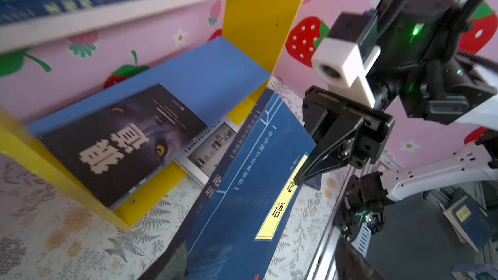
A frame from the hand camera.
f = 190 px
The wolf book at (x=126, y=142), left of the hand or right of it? Left
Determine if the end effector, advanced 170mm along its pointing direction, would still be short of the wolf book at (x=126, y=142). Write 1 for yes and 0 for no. 1
